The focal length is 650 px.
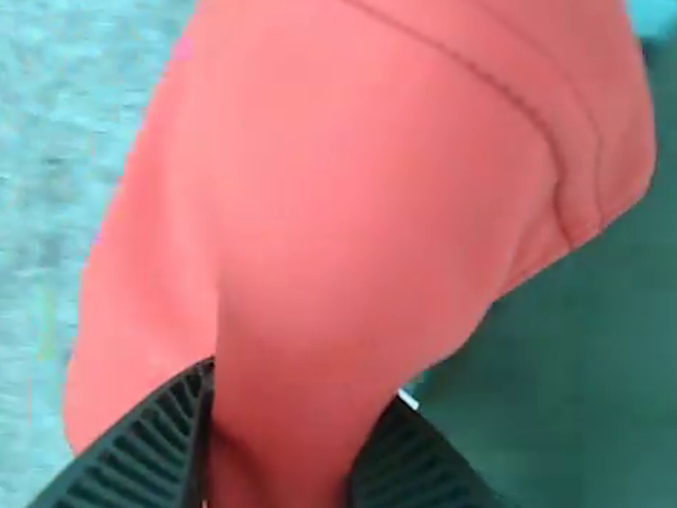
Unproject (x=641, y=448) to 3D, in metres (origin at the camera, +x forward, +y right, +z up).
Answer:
(0.208, 0.096, -0.062)

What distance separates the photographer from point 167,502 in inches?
3.51

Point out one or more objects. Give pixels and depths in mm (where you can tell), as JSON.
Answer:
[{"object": "red shirt", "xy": [395, 140]}, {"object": "dark green shirt", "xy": [598, 397], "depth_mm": 208}]

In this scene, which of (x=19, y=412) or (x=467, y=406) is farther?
(x=19, y=412)

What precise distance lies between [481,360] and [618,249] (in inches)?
2.12

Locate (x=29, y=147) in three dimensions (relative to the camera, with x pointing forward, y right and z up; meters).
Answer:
(0.248, -0.118, 0.041)

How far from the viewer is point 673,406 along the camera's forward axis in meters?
0.206

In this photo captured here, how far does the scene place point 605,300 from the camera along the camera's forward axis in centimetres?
20.3

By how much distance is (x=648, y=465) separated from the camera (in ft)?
0.680

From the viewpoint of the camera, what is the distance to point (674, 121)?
0.633 ft

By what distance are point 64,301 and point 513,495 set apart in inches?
7.14

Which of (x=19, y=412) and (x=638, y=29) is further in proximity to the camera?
(x=19, y=412)

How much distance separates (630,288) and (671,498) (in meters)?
0.069

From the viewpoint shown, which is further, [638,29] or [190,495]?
[638,29]

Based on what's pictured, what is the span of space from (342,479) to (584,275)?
0.125 meters

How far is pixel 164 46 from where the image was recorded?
24.6 cm

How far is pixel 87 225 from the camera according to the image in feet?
0.824

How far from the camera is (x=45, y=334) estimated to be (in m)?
0.255
